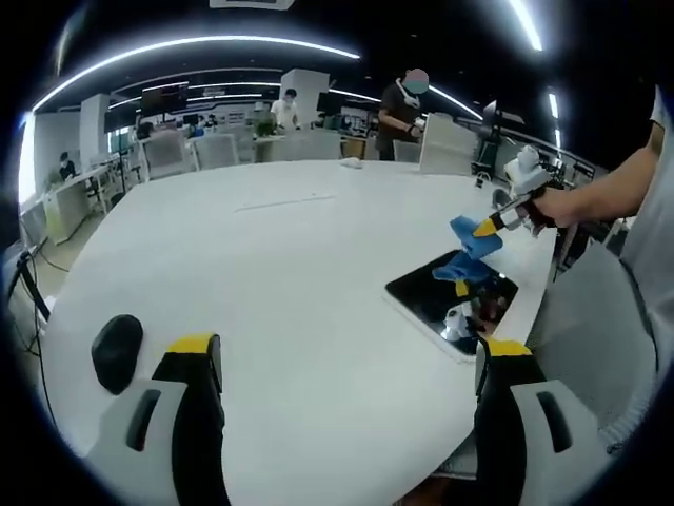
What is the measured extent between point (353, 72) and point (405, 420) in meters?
5.008

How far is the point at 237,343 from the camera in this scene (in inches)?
8.83

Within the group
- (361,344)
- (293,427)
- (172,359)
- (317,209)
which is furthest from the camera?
(317,209)

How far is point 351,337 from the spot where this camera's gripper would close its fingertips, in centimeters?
14.1

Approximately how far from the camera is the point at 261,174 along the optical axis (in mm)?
1033

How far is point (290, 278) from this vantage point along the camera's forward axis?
34.4 cm

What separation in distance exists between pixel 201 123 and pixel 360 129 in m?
3.187

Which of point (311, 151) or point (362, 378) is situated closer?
point (362, 378)

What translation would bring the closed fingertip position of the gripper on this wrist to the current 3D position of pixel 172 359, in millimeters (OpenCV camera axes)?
(-74, -3, -59)

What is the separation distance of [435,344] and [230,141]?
1.802 meters

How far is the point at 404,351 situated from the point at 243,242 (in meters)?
0.367

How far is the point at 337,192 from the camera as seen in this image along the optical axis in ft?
2.682

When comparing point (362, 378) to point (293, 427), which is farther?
point (362, 378)

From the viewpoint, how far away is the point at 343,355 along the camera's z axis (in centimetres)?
23.0

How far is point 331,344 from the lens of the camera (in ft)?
0.799

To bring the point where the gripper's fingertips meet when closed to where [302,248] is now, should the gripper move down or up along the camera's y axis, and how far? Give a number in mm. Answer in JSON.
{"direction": "up", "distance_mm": 57}

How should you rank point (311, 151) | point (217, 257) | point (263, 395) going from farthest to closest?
point (311, 151) > point (217, 257) > point (263, 395)

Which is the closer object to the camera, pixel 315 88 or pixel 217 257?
pixel 217 257

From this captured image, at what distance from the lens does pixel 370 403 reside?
7.12 inches

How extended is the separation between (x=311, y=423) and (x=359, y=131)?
177.47 inches

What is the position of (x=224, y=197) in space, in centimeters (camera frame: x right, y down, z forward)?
(-43.7, -19.0, 69.0)

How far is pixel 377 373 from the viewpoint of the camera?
0.212 meters

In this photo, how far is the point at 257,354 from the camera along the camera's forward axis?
0.216m

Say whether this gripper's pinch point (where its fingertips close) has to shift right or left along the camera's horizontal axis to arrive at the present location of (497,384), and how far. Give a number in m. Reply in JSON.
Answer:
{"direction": "right", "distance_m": 0.062}

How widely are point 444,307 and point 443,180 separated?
1.182m

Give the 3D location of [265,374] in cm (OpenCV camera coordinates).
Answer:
(-8.6, 12.8, 19.6)

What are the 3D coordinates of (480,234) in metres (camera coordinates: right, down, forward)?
(0.245, -0.031, 0.362)
